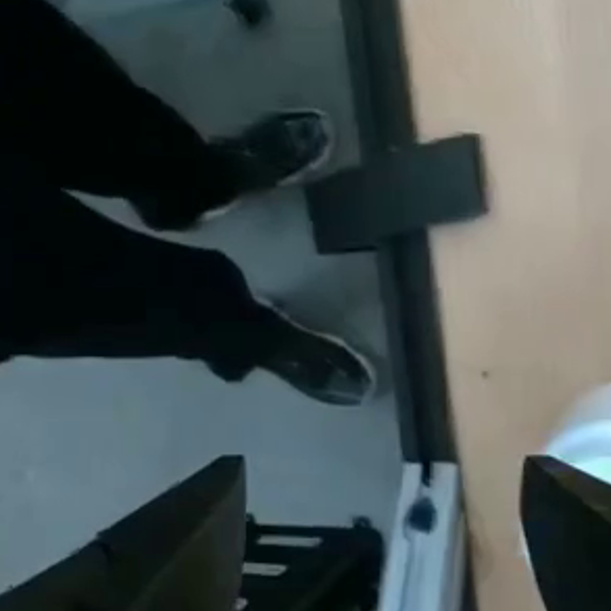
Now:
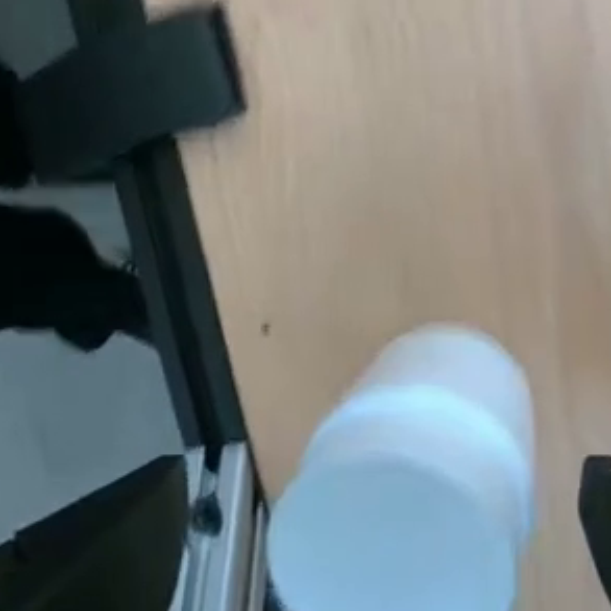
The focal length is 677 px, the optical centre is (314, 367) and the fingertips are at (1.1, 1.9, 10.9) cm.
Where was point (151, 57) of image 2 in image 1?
[417, 172]
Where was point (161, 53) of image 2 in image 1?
[426, 169]
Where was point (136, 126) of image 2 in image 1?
[400, 219]
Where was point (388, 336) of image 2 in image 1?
[586, 388]
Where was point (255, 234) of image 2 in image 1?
[484, 303]
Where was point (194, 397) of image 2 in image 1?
[418, 424]
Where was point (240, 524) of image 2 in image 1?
[451, 525]
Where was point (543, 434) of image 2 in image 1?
out of view
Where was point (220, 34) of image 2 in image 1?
[475, 157]
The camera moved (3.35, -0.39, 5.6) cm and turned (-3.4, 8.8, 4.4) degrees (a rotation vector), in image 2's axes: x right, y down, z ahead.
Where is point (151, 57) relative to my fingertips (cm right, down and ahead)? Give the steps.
In image 1: (417, 172)
Lens distortion: small
Without the rotation = (417, 172) rotated by (3.4, -8.8, -4.4) degrees = (296, 126)
Disparity in x = 296 - 151 = 145 px
Pixels from centre = 296 - 314 = -18 px
Depth = (focal length * move right - pixels from centre * move ahead) / disparity = (677 * 3.35 - (-18) * 5.6) / 145 = (2267.95 - (-100.8)) / 145 = 2368.75 / 145 = 16.3 cm
Right of the camera = (x - centre x) * depth / focal length = (151 - 314) * 16.3 / 677 = -3.9 cm
Down from the camera = (y - centre y) * depth / focal length = (57 - 367) * 16.3 / 677 = -7.5 cm
Offset = (right, down, depth) - fingertips = (-3.9, -7.5, 16.3) - (1.1, 1.9, 10.9) = (-5.0, -9.4, 5.4) cm
Would closing now pinch that exact spot? no
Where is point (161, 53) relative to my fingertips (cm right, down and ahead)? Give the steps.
In image 1: (426, 169)
Lens distortion: small
Without the rotation = (426, 169) rotated by (3.4, -8.8, -4.4) degrees = (305, 123)
Disparity in x = 305 - 161 = 144 px
Pixels from centre = 305 - 314 = -9 px
Depth = (focal length * move right - pixels from centre * move ahead) / disparity = (677 * 3.35 - (-9) * 5.6) / 144 = (2267.95 - (-50.4)) / 144 = 2318.35 / 144 = 16.1 cm
Right of the camera = (x - centre x) * depth / focal length = (161 - 314) * 16.1 / 677 = -3.6 cm
Down from the camera = (y - centre y) * depth / focal length = (53 - 367) * 16.1 / 677 = -7.5 cm
Offset = (right, down, depth) - fingertips = (-3.6, -7.5, 16.1) - (1.1, 1.9, 10.9) = (-4.7, -9.4, 5.2) cm
Would closing now pinch that exact spot? no
